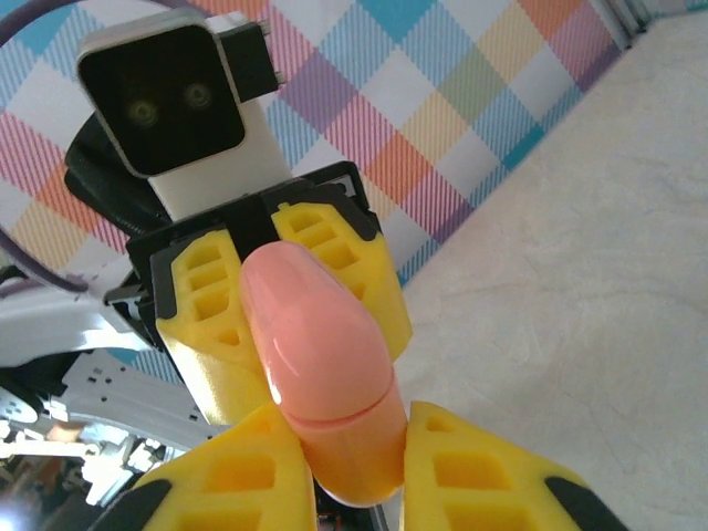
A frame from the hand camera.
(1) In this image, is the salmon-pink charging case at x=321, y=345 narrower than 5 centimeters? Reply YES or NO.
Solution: YES
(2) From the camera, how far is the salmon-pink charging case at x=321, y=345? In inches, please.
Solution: approx. 3 inches
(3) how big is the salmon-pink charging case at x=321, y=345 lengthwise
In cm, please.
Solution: approx. 6 centimeters
